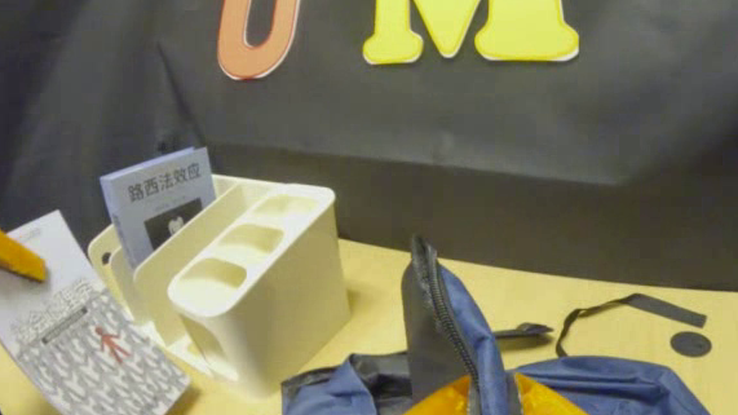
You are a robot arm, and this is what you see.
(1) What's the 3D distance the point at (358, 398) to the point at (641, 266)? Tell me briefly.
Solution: A string stretched from the point at (358, 398) to the point at (641, 266) would measure 43.8 centimetres.
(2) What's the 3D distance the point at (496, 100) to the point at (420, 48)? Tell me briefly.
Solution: A string stretched from the point at (496, 100) to the point at (420, 48) would measure 15.5 centimetres.
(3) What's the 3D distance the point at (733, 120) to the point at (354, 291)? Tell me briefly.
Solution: A string stretched from the point at (733, 120) to the point at (354, 291) would measure 58.4 centimetres.
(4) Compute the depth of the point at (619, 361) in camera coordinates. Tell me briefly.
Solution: The point at (619, 361) appears at a camera distance of 32.4 centimetres.
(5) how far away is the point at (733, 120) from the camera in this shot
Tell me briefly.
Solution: The point at (733, 120) is at a depth of 35.1 centimetres.
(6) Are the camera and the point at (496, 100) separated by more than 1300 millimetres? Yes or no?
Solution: no
